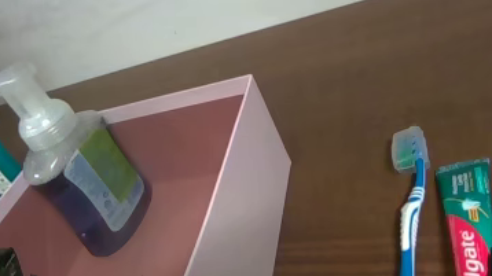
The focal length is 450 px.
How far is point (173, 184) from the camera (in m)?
0.42
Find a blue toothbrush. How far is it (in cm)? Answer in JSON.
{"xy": [410, 157], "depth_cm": 31.9}
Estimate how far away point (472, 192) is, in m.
0.27
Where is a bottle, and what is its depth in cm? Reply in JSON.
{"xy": [80, 170], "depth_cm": 34.4}
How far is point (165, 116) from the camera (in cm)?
37.6
